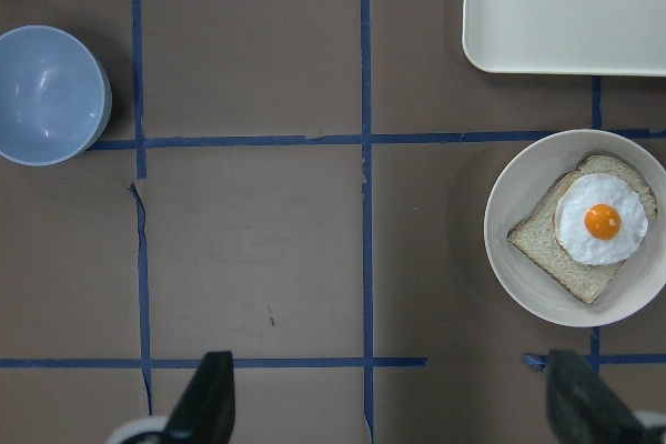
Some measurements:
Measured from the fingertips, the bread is four hundred twenty-seven millimetres away.
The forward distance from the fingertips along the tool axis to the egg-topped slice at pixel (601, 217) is three hundred forty-nine millimetres.
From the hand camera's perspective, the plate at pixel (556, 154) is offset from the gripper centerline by forty-one millimetres up.
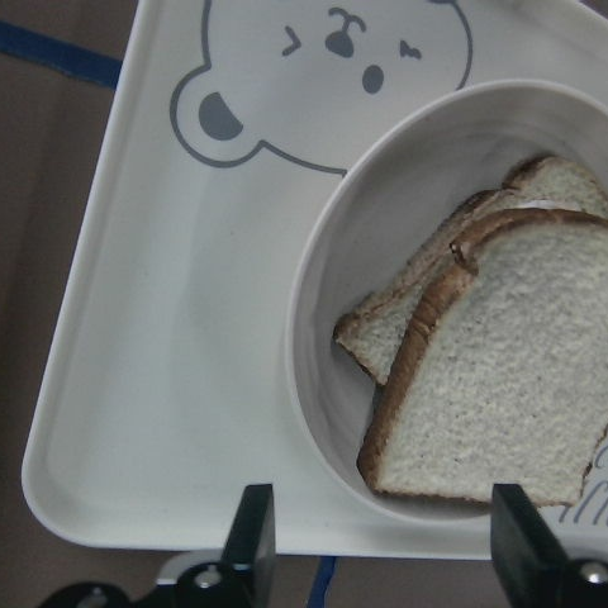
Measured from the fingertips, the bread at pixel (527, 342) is one hundred nine millimetres away.
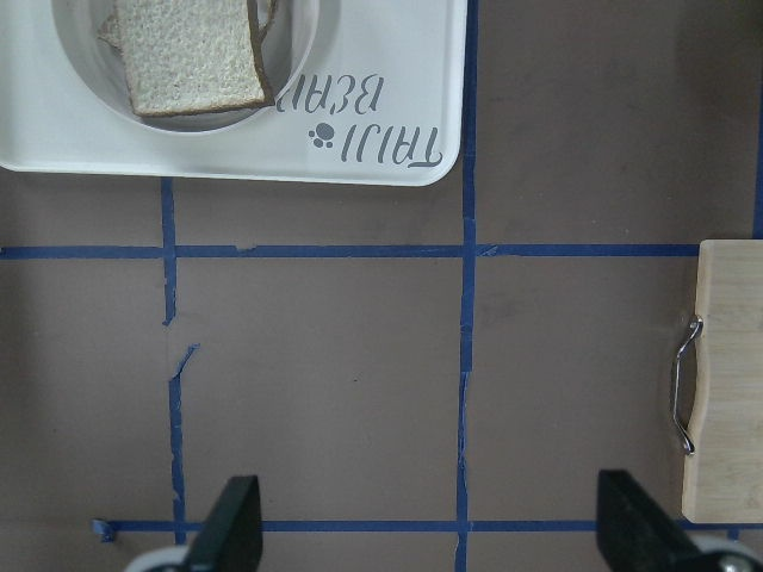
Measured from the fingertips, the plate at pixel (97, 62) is four hundred thirty-four millimetres away.
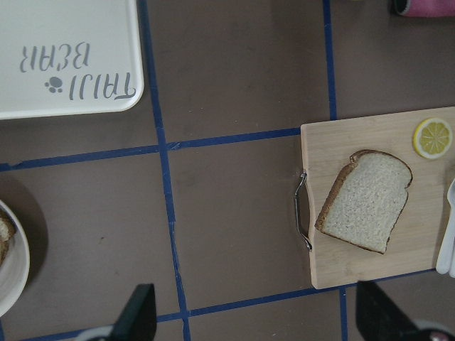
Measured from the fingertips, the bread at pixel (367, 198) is three hundred forty-one millimetres away.
